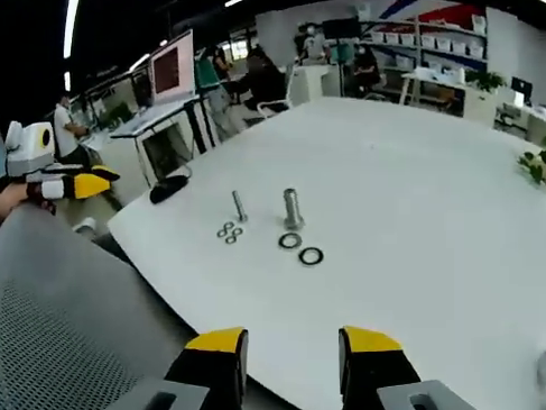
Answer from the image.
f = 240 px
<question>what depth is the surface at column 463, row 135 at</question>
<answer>~25.0 in.</answer>
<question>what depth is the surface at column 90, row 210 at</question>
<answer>~94.2 in.</answer>
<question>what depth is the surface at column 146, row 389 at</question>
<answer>~1.9 in.</answer>
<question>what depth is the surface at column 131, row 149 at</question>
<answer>~72.8 in.</answer>
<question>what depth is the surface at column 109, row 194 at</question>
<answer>~103.2 in.</answer>
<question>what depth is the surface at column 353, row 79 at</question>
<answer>~157.9 in.</answer>
